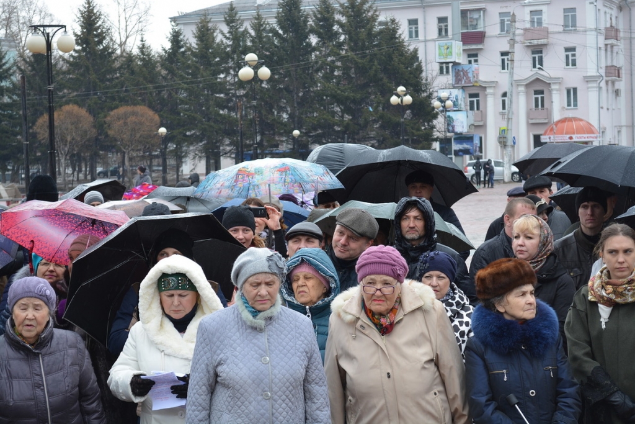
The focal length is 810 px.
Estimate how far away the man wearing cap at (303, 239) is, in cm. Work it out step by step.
Endpoints: (286, 242), (322, 232)
True size ~ 27.8 cm
Apparent size = sqrt((322 - 286)**2 + (242 - 232)**2) = 37 px
Distance = focal length * true size / apparent size = 810 * 27.8 / 37 = 608.6 cm
